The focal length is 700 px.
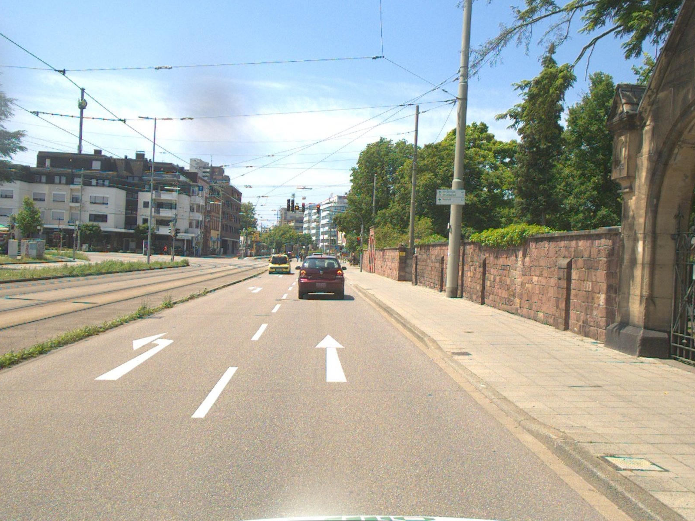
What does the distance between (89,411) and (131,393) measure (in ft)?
2.87

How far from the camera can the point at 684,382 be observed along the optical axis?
854cm

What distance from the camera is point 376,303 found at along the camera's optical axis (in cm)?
2189

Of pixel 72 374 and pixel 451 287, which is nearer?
pixel 72 374

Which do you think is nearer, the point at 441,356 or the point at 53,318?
the point at 441,356

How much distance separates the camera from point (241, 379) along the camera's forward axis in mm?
8556

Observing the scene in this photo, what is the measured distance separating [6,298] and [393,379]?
14538 millimetres

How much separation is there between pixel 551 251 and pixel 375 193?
198 ft

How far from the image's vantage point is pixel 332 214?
261 ft

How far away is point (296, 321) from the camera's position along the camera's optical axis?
52.6ft

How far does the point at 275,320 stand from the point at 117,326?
3478 mm

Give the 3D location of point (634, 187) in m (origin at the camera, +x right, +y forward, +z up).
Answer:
(4.65, 11.38, 1.12)

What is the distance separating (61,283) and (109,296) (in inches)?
267

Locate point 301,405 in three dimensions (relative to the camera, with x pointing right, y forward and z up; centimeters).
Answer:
(-47, 716, -141)

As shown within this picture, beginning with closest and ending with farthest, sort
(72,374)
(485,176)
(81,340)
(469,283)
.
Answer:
(72,374), (81,340), (469,283), (485,176)

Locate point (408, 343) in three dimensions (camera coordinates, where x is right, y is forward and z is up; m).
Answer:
(1.06, 12.18, -1.38)

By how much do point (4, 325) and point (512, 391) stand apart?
9.89 meters

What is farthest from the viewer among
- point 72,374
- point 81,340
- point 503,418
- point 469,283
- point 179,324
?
point 469,283

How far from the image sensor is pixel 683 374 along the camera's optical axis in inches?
359

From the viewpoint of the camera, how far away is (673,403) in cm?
726

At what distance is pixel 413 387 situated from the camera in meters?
8.25

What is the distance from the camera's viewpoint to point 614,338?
12120 mm
